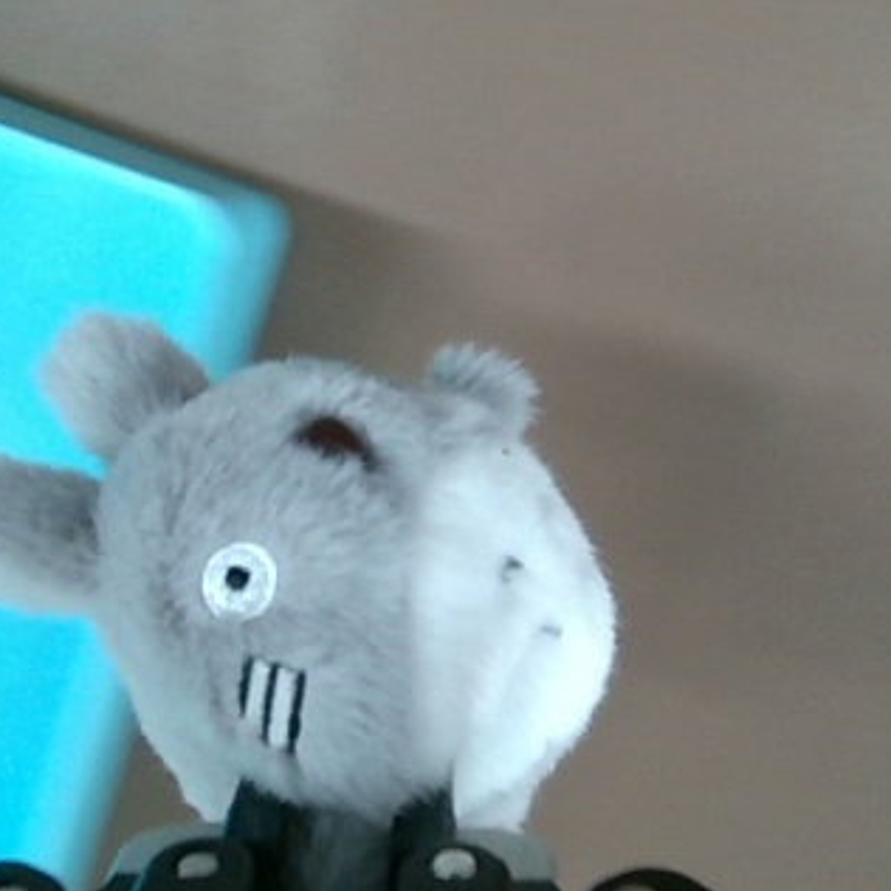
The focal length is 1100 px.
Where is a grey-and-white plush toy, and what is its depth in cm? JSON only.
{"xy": [339, 582], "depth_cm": 13.1}
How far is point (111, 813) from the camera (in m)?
0.425
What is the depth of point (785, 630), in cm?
37.6
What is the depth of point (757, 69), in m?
0.331
